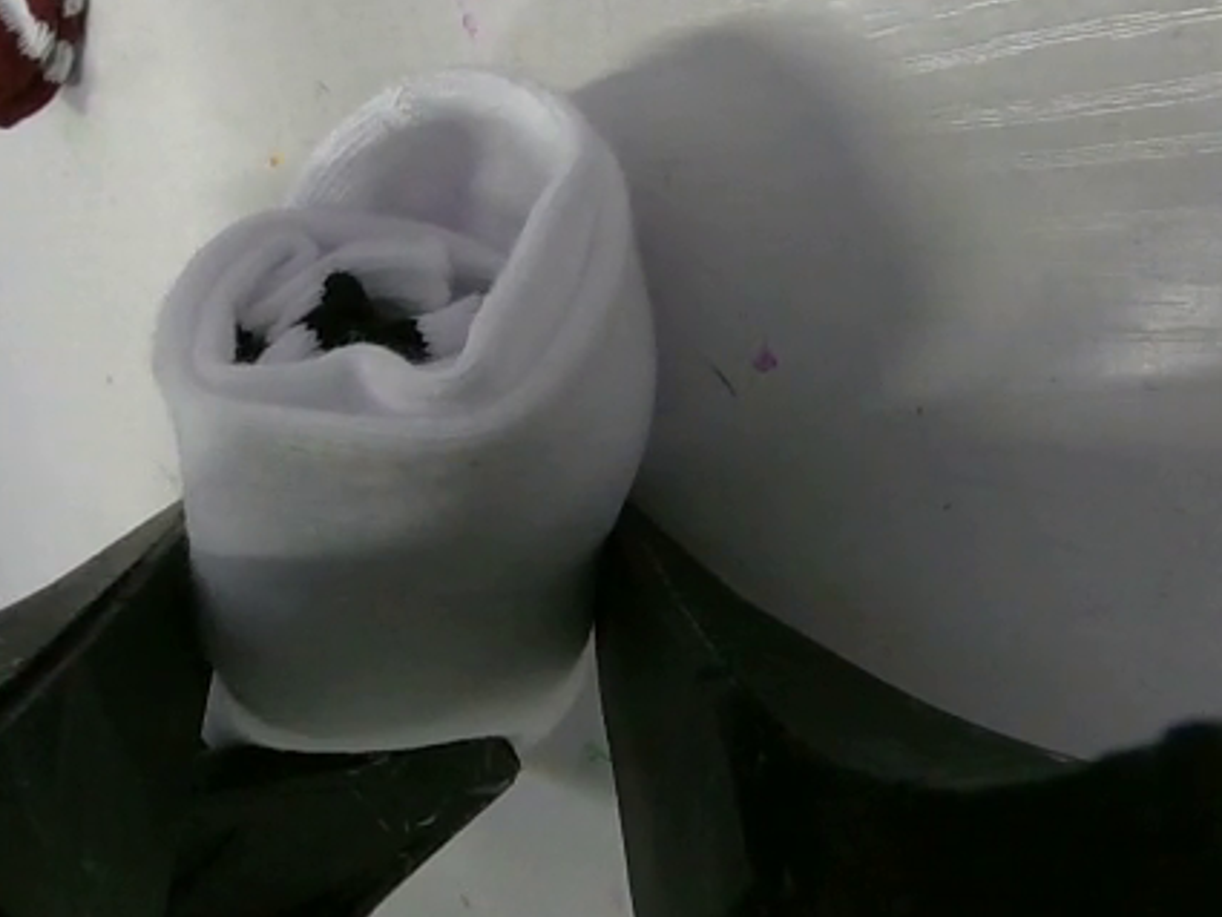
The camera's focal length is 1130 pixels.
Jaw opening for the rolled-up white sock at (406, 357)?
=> around 1.8 inches
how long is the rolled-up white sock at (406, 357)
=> around 2.9 inches
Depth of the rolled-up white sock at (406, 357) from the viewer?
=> around 4.3 inches
